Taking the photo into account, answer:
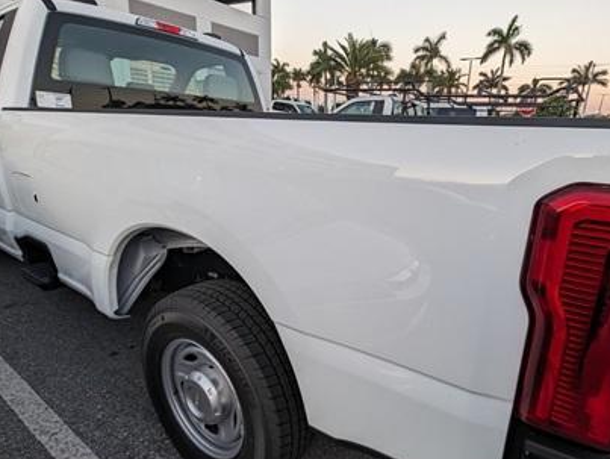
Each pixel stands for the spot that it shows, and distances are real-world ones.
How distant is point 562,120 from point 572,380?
23.4 inches

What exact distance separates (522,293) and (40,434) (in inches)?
93.0

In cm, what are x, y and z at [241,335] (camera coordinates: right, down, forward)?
(-21, 38, 153)

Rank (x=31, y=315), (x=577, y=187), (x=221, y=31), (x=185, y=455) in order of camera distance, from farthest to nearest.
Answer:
(x=221, y=31) → (x=31, y=315) → (x=185, y=455) → (x=577, y=187)

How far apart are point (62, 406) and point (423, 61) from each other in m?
48.4

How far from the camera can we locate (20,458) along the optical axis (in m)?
2.04

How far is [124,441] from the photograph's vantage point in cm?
213

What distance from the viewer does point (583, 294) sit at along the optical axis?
833 millimetres

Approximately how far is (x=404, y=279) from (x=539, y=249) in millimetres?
332

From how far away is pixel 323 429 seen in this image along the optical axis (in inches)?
54.7

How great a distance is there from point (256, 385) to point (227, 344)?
7.0 inches

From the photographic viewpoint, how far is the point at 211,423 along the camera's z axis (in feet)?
5.94

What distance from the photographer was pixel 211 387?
1.75 m

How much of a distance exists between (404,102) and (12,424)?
7310mm

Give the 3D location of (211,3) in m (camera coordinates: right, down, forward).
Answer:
(-4.84, -12.19, 23.11)

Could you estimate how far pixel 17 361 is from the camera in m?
2.77

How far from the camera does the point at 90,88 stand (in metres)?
2.84

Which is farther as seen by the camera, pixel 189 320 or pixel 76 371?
pixel 76 371

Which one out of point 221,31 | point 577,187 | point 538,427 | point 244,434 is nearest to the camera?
point 577,187

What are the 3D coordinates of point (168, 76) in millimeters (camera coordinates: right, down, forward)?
(-988, -1147, 3242)

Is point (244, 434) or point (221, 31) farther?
point (221, 31)

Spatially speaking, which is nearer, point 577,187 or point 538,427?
point 577,187

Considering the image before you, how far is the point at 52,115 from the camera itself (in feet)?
7.19
